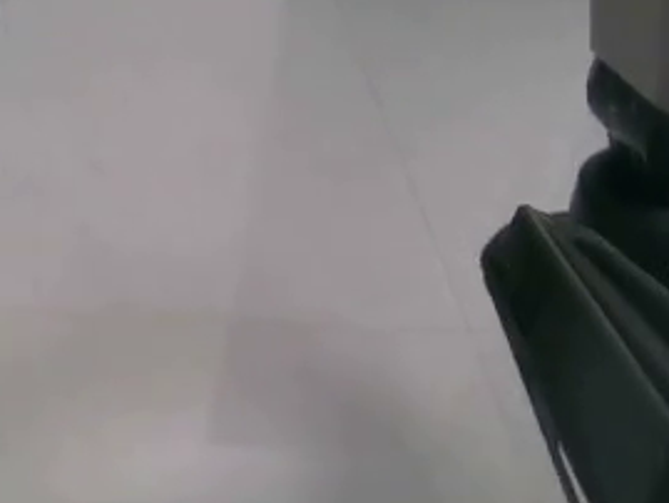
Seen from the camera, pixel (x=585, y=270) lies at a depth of 10.5 cm.
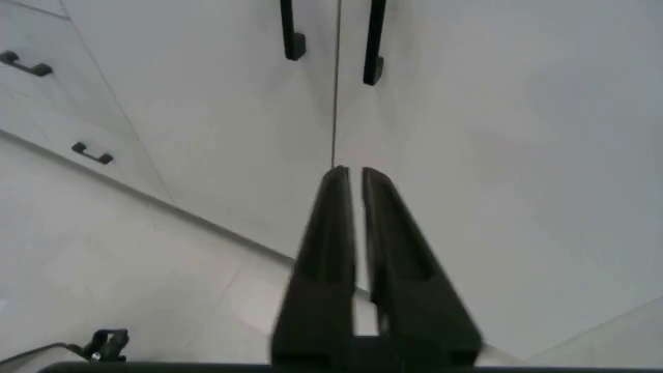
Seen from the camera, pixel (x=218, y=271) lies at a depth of 79.5 cm.
